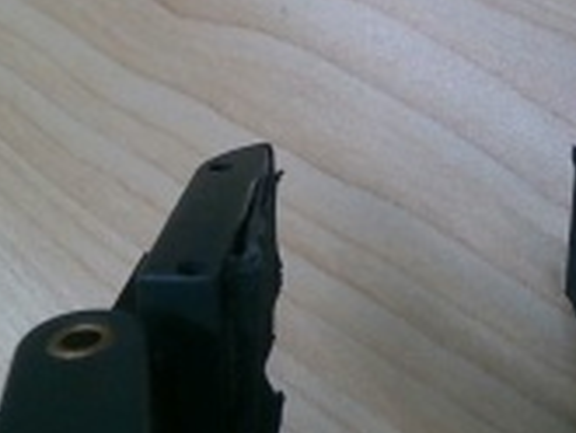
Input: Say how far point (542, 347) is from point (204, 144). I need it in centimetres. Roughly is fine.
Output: around 7cm
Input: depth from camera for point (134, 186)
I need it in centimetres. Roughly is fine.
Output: around 15cm
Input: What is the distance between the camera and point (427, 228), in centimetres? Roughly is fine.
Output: around 12cm
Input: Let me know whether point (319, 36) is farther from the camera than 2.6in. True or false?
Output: true
